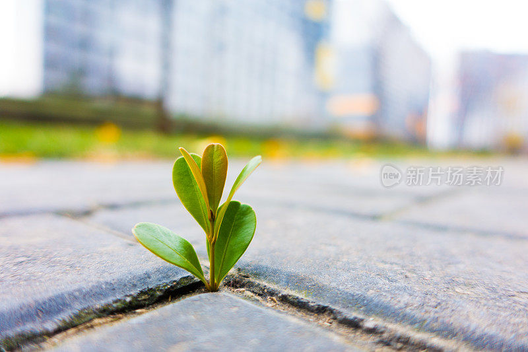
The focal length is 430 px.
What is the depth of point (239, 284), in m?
0.13
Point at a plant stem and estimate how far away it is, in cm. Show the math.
Pixel: (212, 268)
Edge pixels: (211, 241), (212, 291)
Size in the image = √((212 − 211)² + (291 − 241)²) = 50 px
Physical size ≈ 1.4 cm
Depth = focal length × physical size / size in the image = 430 × 1.4 / 50 = 12.0 cm
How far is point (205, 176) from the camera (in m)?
0.11
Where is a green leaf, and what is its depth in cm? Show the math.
Pixel: (235, 187)
Edge pixels: (214, 234), (257, 155)
Size in the image = √((257 − 214)² + (234 − 155)²) = 90 px
Physical size ≈ 2.3 cm
Depth = focal length × physical size / size in the image = 430 × 2.3 / 90 = 11.0 cm
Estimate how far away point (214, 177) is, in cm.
11.2
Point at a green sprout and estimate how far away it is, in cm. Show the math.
Pixel: (207, 214)
Edge pixels: (194, 274), (219, 144)
Size in the image = √((219 − 194)² + (274 − 144)²) = 132 px
Physical size ≈ 3.6 cm
Depth = focal length × physical size / size in the image = 430 × 3.6 / 132 = 11.7 cm
